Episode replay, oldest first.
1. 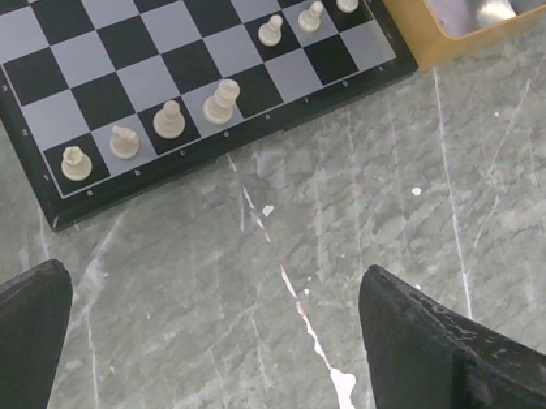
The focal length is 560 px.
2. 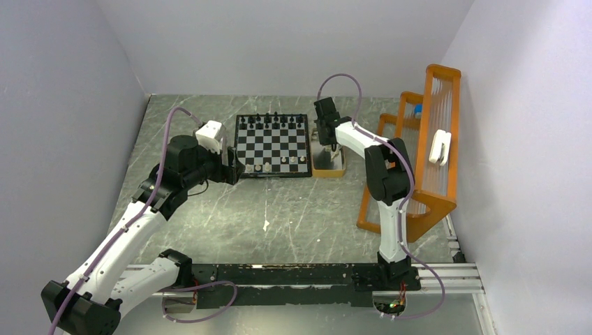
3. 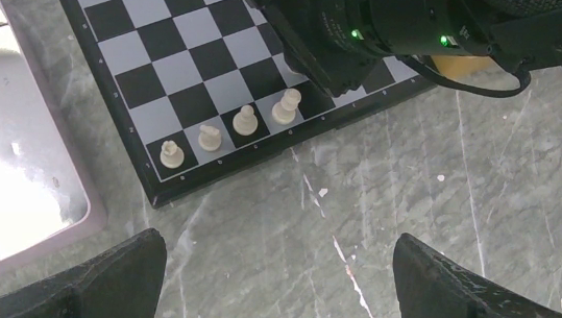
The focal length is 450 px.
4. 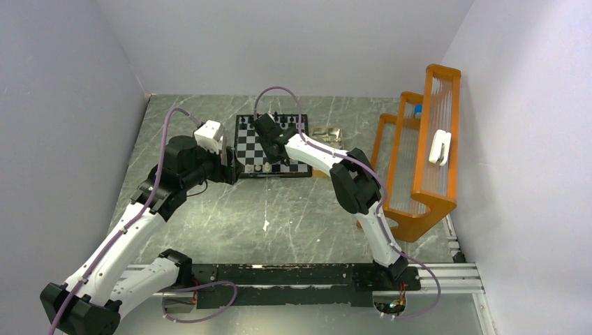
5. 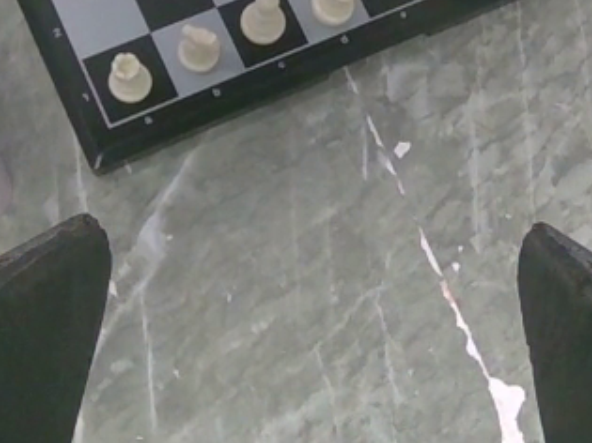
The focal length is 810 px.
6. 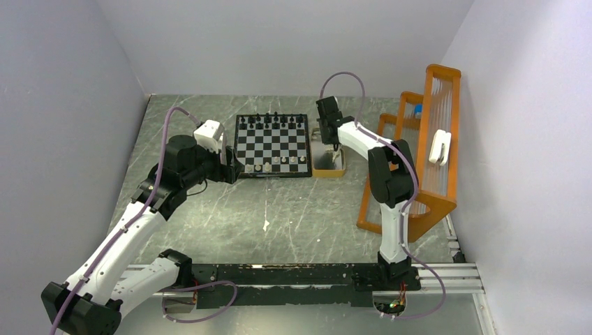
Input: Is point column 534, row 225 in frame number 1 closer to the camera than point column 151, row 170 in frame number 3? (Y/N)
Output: N
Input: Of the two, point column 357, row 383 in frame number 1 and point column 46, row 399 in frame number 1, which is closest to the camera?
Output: point column 46, row 399 in frame number 1
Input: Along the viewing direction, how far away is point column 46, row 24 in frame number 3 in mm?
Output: around 390 millimetres
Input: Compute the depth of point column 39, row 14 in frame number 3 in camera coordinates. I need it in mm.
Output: around 391 millimetres
